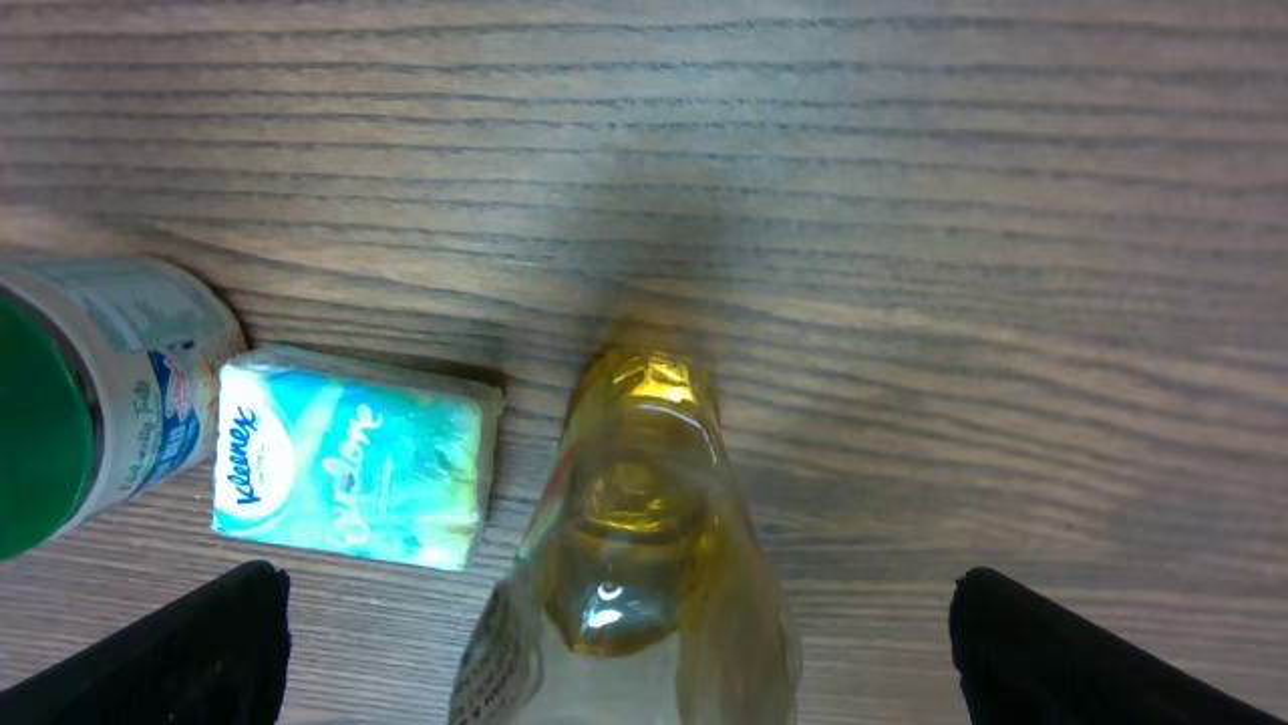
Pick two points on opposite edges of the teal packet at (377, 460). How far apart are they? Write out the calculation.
Actual size ≈ 7.4 cm
Opposite edges: (221, 436), (489, 477)
Size in the image = √((489 - 221)² + (477 - 436)²) = 271 px
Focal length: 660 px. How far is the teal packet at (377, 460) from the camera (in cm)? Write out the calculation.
Depth = focal length · actual size / size in the image = 660 · 7.4 / 271 = 18.0 cm
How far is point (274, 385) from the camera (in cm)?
17.5
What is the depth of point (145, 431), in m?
0.156
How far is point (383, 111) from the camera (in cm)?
18.5
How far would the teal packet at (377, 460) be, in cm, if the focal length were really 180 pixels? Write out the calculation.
Depth = focal length · actual size / size in the image = 180 · 7.4 / 271 = 4.9 cm
